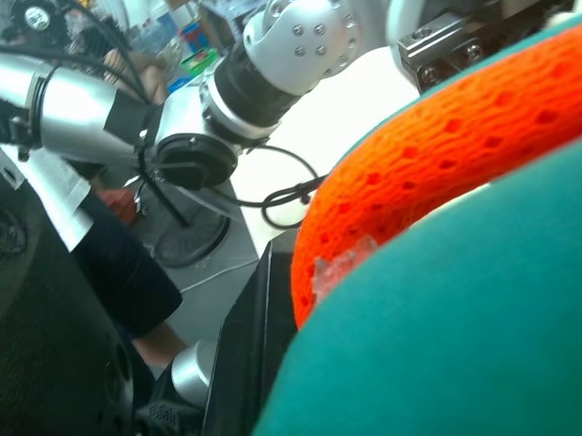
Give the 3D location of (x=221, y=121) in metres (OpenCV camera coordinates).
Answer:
(-0.046, -0.064, 0.247)

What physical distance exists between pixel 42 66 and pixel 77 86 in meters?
0.03

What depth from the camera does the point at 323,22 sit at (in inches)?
7.48

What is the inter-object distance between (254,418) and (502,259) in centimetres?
4.6

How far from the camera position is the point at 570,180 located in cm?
4.6

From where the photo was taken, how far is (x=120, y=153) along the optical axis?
27.1cm

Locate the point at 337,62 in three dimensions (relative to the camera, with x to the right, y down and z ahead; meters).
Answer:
(0.026, -0.087, 0.206)

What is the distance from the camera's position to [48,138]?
26.2 centimetres

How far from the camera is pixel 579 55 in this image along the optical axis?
5.1cm

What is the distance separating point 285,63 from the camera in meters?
0.21

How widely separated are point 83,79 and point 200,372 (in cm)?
31.3

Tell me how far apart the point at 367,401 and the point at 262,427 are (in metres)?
0.02

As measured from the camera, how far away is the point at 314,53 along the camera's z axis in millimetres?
202

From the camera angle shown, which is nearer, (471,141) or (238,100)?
(471,141)

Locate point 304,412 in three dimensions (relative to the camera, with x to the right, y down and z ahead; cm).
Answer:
(0.2, 2.8, 5.3)

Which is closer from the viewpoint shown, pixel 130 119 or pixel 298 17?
pixel 298 17

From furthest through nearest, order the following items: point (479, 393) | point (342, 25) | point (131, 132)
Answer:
point (131, 132)
point (342, 25)
point (479, 393)

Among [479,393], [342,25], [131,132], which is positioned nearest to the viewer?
[479,393]

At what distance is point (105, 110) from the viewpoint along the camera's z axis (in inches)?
10.30

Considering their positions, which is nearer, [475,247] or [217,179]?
[475,247]

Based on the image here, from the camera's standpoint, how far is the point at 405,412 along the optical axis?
48 mm

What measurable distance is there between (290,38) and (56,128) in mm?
177

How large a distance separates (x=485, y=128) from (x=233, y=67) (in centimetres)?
19.9
